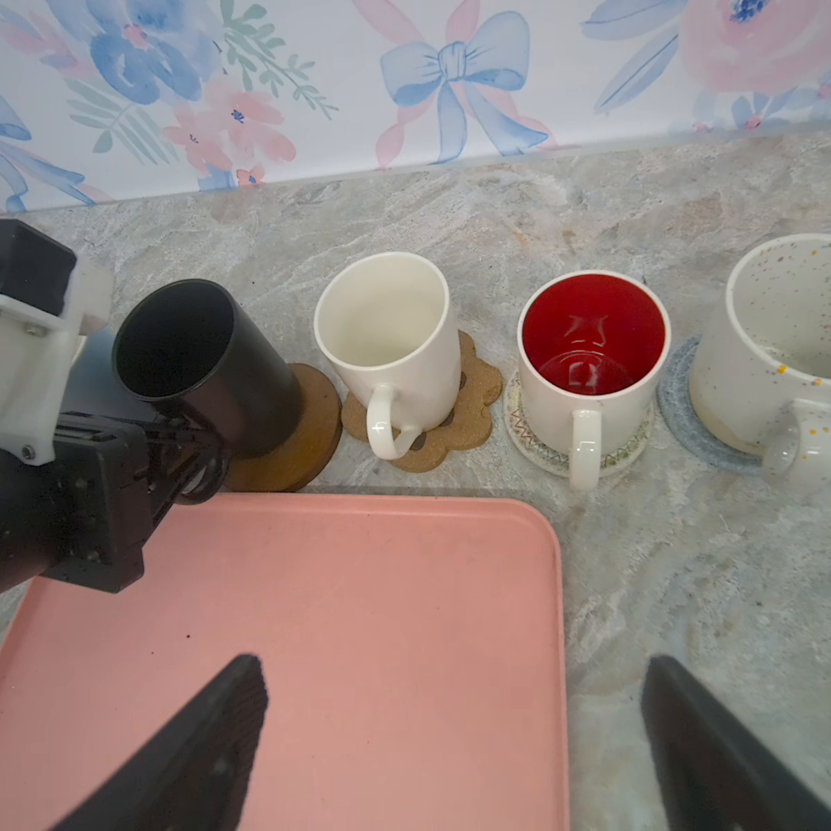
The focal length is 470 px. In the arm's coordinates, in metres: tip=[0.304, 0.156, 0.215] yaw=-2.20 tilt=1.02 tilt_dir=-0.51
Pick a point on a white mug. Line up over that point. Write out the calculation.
White mug: at (546, 411)
Spot straight below the gripper: (512, 701)
Gap right in the picture ≈ 0.034 m
Gap up in the picture ≈ 0.139 m
Picture right, in the arm's axes = (cos(yaw), sin(yaw)) = (cos(-2.20), sin(-2.20)) = (-0.589, -0.808)
Picture up, in the arm's axes = (-sin(yaw), cos(yaw)) = (0.808, -0.589)
Move = gap right × picture right + gap up × picture up = 0.034 × (-0.589, -0.808) + 0.139 × (0.808, -0.589) = (0.092, -0.109) m
New position = tip + move = (0.304, 0.156) + (0.092, -0.109) = (0.396, 0.047) m
Distance to move = √(0.092² + (-0.109)²) = 0.143 m
Lined up before the move (within 0.02 m)? 0.143 ≥ 0.02, so no
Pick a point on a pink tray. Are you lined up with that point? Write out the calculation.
Pink tray: at (328, 611)
Spot straight below the gripper: (512, 701)
Gap right in the picture ≈ -0.114 m
Gap up in the picture ≈ 0.049 m
Picture right, in the arm's axes = (cos(yaw), sin(yaw)) = (cos(-2.20), sin(-2.20)) = (-0.589, -0.808)
Picture up, in the arm's axes = (-sin(yaw), cos(yaw)) = (0.808, -0.589)
Move = gap right × picture right + gap up × picture up = -0.114 × (-0.589, -0.808) + 0.049 × (0.808, -0.589) = (0.107, 0.063) m
New position = tip + move = (0.304, 0.156) + (0.107, 0.063) = (0.411, 0.219) m
Distance to move = √(0.107² + 0.063²) = 0.124 m
Lined up (within 0.02 m)? 0.124 ≥ 0.02, so no
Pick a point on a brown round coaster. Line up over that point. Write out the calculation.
Brown round coaster: at (298, 438)
Spot straight below the gripper: (512, 701)
Gap right in the picture ≈ -0.149 m
Gap up in the picture ≈ 0.166 m
Picture right, in the arm's axes = (cos(yaw), sin(yaw)) = (cos(-2.20), sin(-2.20)) = (-0.589, -0.808)
Picture up, in the arm's axes = (-sin(yaw), cos(yaw)) = (0.808, -0.589)
Move = gap right × picture right + gap up × picture up = -0.149 × (-0.589, -0.808) + 0.166 × (0.808, -0.589) = (0.222, 0.023) m
New position = tip + move = (0.304, 0.156) + (0.222, 0.023) = (0.526, 0.179) m
Distance to move = √(0.222² + 0.023²) = 0.223 m
Lined up before the move (within 0.02 m)? 0.223 ≥ 0.02, so no
